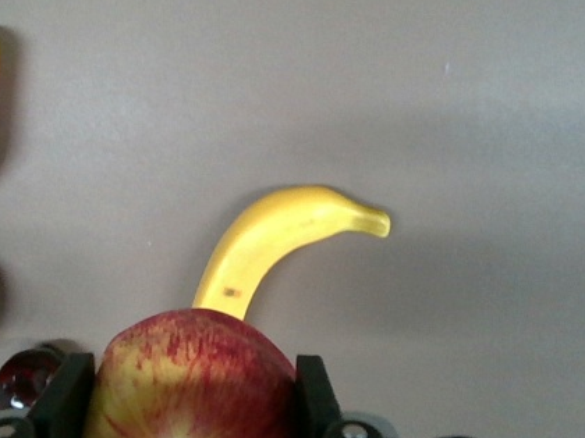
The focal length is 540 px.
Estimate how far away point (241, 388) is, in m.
0.14
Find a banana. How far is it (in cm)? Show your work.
Pixel: (298, 216)
Edges: (196, 290), (352, 200)
Size in the image = sqrt((352 - 196)**2 + (290 - 200)**2) = 180 px
Physical size ~ 11.5 cm
Depth = focal length * physical size / size in the image = 540 * 11.5 / 180 = 34.5 cm
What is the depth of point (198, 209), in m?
0.37
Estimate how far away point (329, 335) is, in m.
0.38
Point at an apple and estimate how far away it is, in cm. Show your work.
Pixel: (190, 430)
Edges: (88, 415), (294, 415)
Size in the image = 294 - 88 = 206 px
Physical size ~ 5.4 cm
Depth = focal length * physical size / size in the image = 540 * 5.4 / 206 = 14.2 cm
